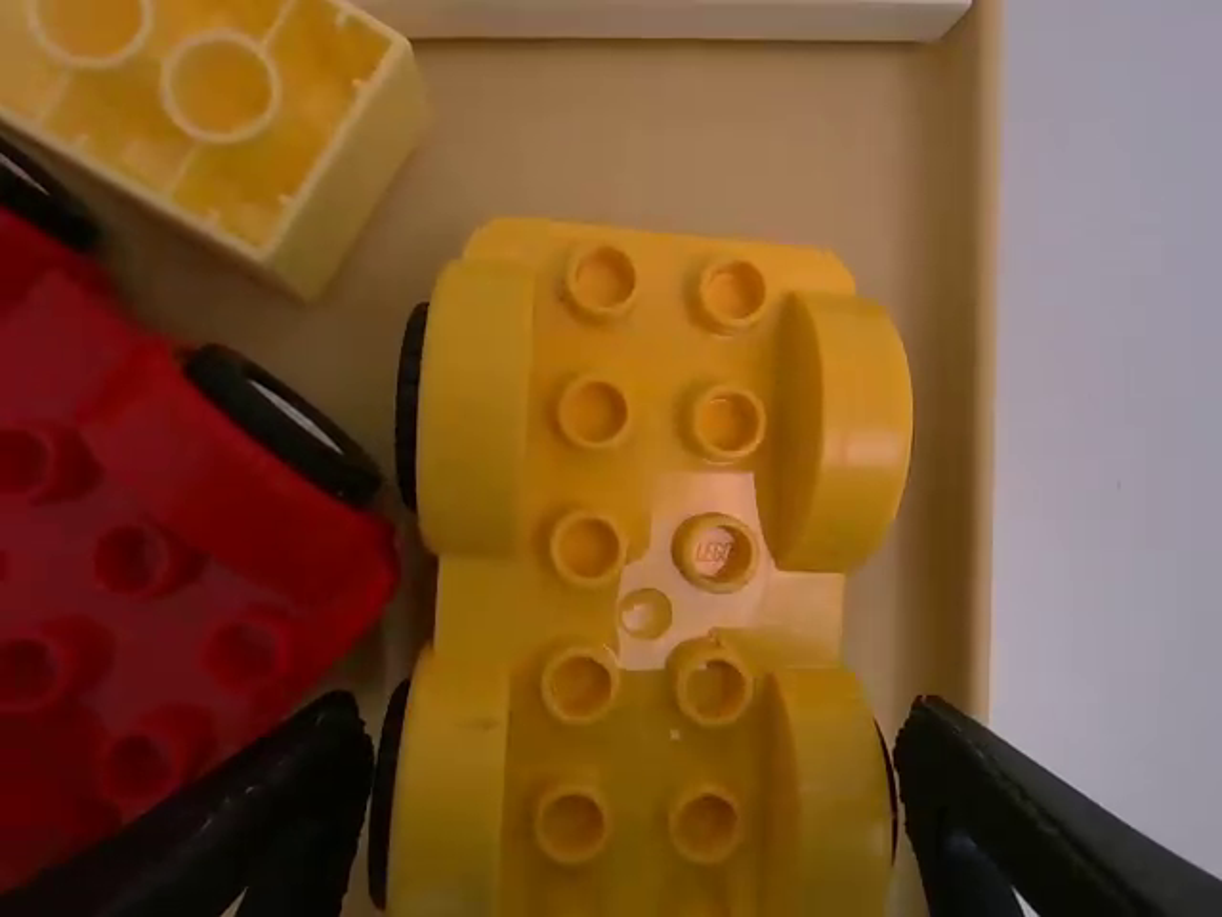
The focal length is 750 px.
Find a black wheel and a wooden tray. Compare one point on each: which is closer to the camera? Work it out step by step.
Black wheel: at (285, 423), depth ≈ 8.4 cm
Wooden tray: at (940, 230), depth ≈ 11.7 cm
Compare the depths: 8.4 < 11.7
Closer to the camera: black wheel
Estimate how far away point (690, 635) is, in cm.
9.1
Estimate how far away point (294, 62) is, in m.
0.087
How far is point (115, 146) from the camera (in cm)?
8.5
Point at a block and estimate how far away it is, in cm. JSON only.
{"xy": [316, 125], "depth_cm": 8.7}
